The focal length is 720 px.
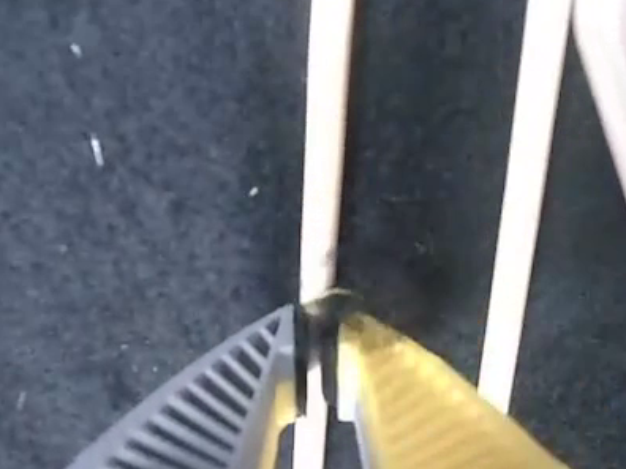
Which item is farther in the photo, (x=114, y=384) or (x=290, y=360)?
(x=114, y=384)

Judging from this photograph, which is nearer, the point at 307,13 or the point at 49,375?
the point at 307,13

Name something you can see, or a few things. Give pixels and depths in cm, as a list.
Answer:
- pale chopstick (329, 79): 11.2 cm

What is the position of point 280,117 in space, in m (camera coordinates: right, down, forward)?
(-0.005, -0.019, 0.115)

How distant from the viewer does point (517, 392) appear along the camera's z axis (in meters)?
0.139

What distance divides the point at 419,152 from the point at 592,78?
0.029 m

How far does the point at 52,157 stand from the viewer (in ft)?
0.397

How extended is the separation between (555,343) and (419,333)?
26 mm

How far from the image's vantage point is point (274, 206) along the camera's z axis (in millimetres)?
123

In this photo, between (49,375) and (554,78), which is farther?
(49,375)

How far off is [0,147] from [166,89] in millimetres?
30

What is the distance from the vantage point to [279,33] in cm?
10.9

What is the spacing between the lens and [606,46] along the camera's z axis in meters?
0.106

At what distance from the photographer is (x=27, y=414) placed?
0.148 metres

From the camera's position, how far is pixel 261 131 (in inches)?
4.59

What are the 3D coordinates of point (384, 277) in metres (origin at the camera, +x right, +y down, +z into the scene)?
(0.013, 0.008, 0.129)

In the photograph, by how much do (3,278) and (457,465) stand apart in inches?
3.45

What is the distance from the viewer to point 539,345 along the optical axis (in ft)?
0.437
